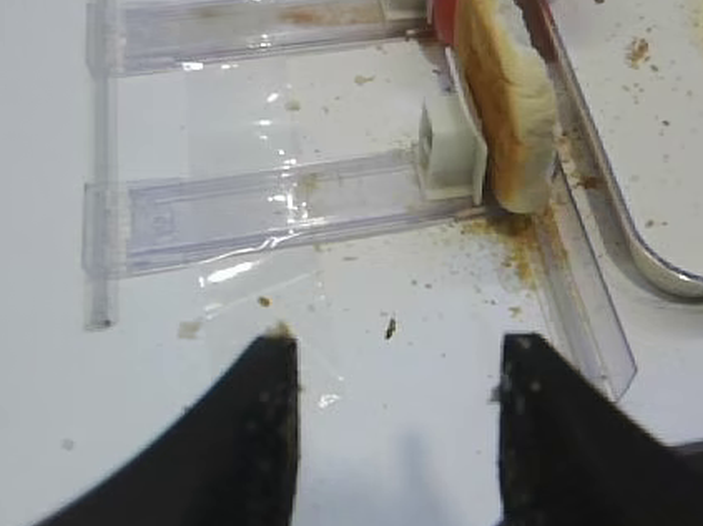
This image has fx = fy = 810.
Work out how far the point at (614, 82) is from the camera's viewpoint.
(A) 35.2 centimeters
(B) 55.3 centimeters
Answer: A
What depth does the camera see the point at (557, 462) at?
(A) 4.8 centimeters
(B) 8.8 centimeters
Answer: B
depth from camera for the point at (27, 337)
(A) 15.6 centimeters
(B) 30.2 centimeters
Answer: B
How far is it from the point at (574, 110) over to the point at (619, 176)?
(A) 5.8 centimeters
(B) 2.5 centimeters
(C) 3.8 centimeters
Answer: C
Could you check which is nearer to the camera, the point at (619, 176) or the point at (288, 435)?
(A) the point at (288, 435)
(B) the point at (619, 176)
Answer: A
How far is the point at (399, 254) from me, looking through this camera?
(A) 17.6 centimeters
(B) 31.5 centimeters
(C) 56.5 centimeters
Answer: B
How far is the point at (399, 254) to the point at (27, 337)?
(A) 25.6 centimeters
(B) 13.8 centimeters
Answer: B
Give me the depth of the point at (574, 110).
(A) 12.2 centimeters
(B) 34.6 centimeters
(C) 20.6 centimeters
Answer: B
